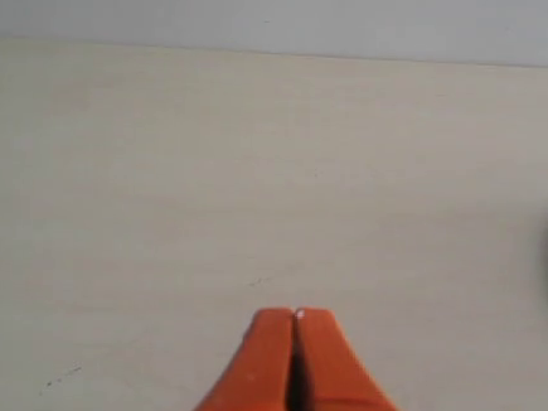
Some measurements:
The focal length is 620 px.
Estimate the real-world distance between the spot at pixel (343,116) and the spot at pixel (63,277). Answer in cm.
28.5 cm
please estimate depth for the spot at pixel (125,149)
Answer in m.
0.496 m
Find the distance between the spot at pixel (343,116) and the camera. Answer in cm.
55.3 cm
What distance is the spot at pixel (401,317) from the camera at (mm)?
360 mm
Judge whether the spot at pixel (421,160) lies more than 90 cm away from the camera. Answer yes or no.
No
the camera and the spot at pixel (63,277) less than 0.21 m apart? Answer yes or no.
No
